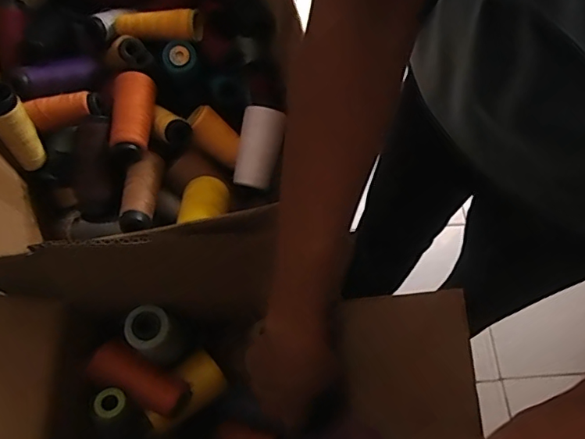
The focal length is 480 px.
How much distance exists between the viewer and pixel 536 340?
122.6cm

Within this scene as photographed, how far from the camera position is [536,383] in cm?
116.7

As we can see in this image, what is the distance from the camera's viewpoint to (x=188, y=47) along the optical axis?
60.9 cm

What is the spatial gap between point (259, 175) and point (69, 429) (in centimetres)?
34.6

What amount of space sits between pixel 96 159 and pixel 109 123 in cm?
4.6

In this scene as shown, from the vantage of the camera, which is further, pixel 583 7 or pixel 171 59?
pixel 171 59

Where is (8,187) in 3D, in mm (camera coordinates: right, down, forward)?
(-321, -37, 535)

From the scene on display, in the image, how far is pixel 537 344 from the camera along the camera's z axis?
47.93 inches

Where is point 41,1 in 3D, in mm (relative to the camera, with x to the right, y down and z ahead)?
(-319, -277, 603)

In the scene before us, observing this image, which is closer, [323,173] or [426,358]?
[323,173]

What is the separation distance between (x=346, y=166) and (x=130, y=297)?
0.302m

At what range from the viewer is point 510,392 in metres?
1.169

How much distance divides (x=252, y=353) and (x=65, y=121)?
1.225ft

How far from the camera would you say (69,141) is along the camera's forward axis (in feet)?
1.942

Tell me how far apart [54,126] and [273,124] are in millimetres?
266

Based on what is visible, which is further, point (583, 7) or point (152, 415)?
point (152, 415)

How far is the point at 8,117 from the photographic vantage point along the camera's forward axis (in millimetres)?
509

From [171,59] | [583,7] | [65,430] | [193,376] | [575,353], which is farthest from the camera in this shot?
[575,353]

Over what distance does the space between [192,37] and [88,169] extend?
211 mm

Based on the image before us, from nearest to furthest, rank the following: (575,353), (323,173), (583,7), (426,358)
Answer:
(583,7) → (323,173) → (426,358) → (575,353)

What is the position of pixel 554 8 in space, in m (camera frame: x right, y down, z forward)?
(0.152, -0.123, 0.284)

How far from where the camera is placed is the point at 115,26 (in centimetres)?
62.0

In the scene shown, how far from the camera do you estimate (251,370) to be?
0.426m
